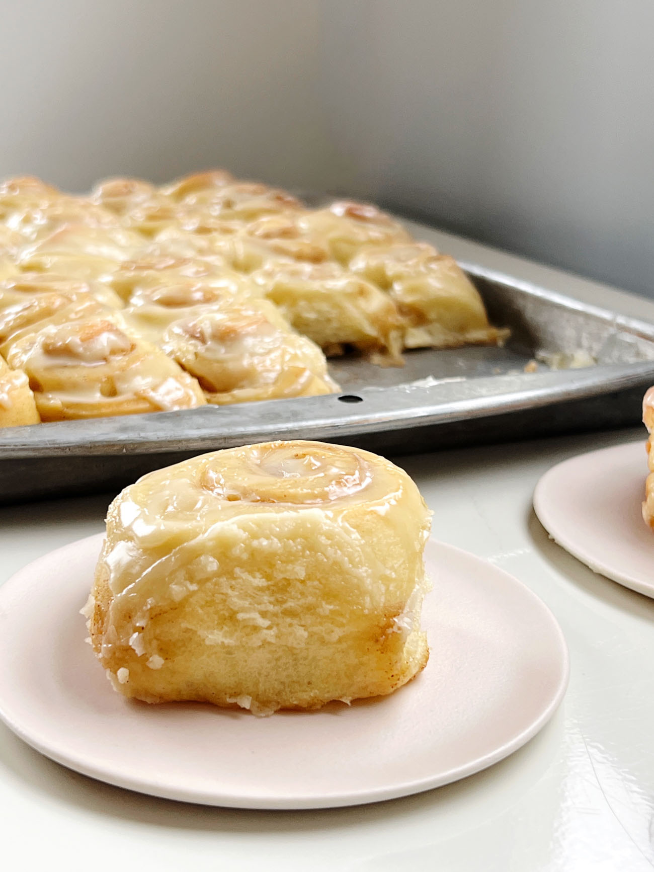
Q1. How far off is the baked dough @ (264, 580) from whoever took this picture? [cm] Format: JSON
A1. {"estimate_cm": 33.0}

Q2. Would you say the surface at (483, 577) lies more than 20 centimetres from where the camera is? Format: JSON
A2. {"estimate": true}

Q3. Quick one: depth of the surface at (209, 472)? [cm] Format: JSON
A3. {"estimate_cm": 35.2}

Q4. Now find how far the surface at (209, 472) is from the baked dough @ (264, 580). [cm] Format: JSON
A4. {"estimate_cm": 3.7}

Q5. What is the distance between the camera and the surface at (221, 650)? [cm] Format: JSON
A5. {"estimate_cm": 32.9}

